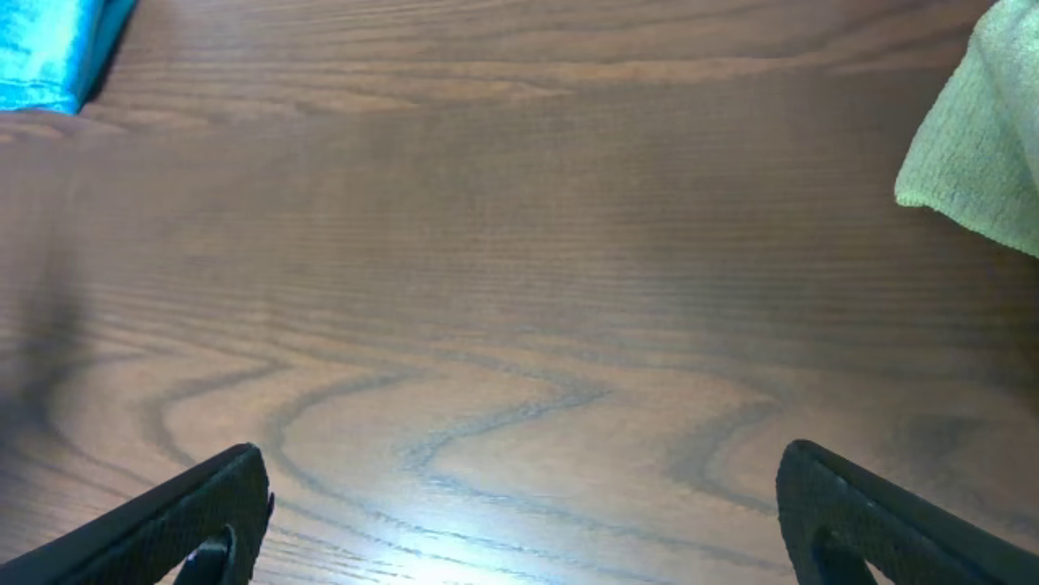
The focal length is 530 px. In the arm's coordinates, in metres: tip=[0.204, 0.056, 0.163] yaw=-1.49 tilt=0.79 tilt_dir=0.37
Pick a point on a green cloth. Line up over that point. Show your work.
Green cloth: at (968, 176)
Spot straight below the gripper: (614, 474)
Error right in the image ≈ 0.168 m
Error up in the image ≈ 0.130 m
Image right, in the arm's axes = (cos(yaw), sin(yaw)) = (cos(-1.49), sin(-1.49)) = (0.081, -0.997)
Image up, in the arm's axes = (-sin(yaw), cos(yaw)) = (0.997, 0.081)
Move = error right × image right + error up × image up = 0.168 × (0.081, -0.997) + 0.130 × (0.997, 0.081) = (0.143, -0.157) m
Goal = tip + move = (0.204, 0.056) + (0.143, -0.157) = (0.347, -0.101) m
Length of the move = √(0.143² + (-0.157)²) = 0.212 m
Lined up already (within 0.02 m)? 0.212 ≥ 0.02, so no
